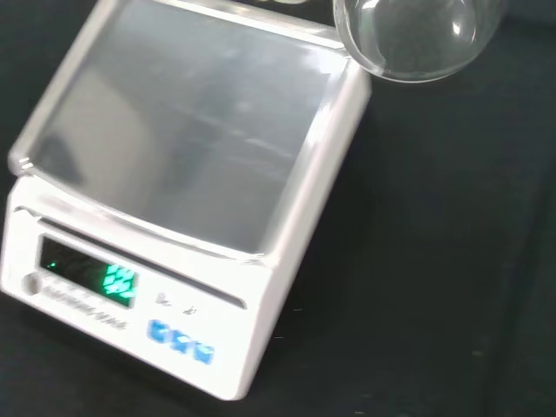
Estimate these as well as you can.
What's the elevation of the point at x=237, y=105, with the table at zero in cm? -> 7.3
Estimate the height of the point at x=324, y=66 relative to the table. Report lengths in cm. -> 7.3
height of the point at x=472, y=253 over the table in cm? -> 0.0
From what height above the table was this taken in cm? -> 35.6
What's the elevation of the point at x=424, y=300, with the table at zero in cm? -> 0.0
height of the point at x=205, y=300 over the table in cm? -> 4.9
